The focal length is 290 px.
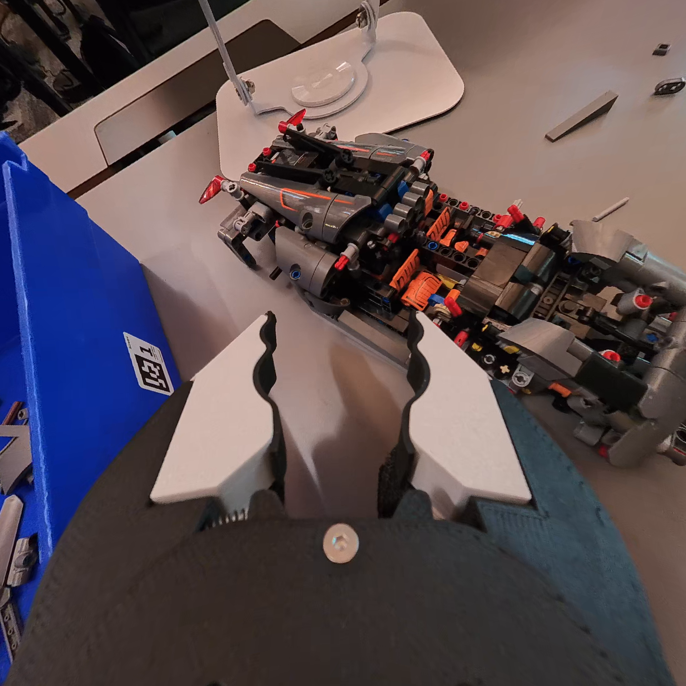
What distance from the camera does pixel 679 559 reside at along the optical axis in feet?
0.408

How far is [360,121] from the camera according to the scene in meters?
0.255

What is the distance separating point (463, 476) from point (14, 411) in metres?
0.307

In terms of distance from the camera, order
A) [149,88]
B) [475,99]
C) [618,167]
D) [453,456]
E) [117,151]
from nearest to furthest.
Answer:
1. [453,456]
2. [618,167]
3. [475,99]
4. [117,151]
5. [149,88]

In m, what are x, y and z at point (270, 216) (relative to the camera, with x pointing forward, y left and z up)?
(0.190, 0.048, 0.083)

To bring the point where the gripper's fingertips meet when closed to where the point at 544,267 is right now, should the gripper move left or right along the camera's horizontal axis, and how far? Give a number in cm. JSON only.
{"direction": "right", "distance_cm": 9.8}

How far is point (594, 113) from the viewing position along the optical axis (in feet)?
0.675

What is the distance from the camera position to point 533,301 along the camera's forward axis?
13.8cm

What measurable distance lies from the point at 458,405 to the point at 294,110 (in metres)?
0.312

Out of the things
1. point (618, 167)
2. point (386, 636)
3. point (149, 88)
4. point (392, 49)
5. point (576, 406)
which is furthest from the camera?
point (149, 88)

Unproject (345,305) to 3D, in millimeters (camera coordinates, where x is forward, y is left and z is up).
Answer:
(180, -1, 24)

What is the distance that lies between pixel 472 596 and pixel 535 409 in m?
0.140

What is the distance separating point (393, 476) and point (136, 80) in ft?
1.814

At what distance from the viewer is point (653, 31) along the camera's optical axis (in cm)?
22.7

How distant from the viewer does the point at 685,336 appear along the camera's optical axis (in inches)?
4.66

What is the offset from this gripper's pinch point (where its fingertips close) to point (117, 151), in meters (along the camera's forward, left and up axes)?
(0.173, 0.255, 0.201)

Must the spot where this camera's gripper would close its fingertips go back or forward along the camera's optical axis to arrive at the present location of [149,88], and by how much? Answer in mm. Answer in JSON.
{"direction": "forward", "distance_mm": 207}

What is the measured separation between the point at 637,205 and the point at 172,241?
0.347m

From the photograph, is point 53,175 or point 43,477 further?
point 53,175

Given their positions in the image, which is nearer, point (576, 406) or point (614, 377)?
point (614, 377)

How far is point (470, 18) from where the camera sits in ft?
0.914

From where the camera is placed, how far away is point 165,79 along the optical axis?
35.8cm

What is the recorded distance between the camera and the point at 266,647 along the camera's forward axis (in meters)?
0.039

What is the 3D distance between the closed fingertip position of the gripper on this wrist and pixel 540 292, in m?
0.098

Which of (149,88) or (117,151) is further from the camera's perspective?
(149,88)

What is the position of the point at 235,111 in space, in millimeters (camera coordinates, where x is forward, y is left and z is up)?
(297, 111, 239)

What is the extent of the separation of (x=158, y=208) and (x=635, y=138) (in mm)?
387
